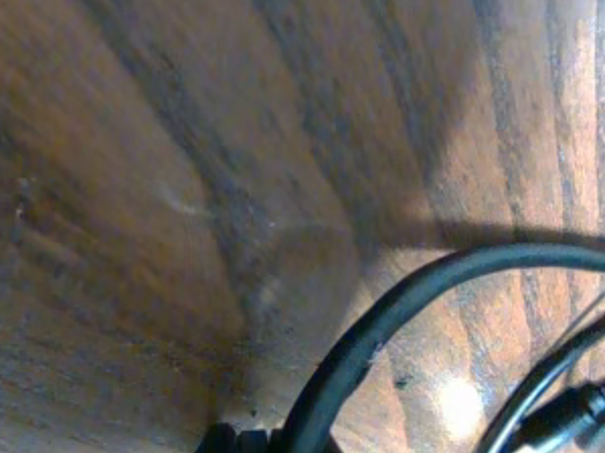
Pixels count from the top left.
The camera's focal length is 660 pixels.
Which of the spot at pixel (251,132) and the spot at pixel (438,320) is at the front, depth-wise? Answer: the spot at pixel (251,132)
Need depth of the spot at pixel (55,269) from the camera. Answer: 0.059 m
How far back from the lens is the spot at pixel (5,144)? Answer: 0.048 m
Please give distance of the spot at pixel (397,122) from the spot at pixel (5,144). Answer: 0.044 m
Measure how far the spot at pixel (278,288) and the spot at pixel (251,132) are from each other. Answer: 0.024 m
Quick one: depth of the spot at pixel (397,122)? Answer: 0.076 m
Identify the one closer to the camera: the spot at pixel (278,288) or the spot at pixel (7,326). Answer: the spot at pixel (7,326)
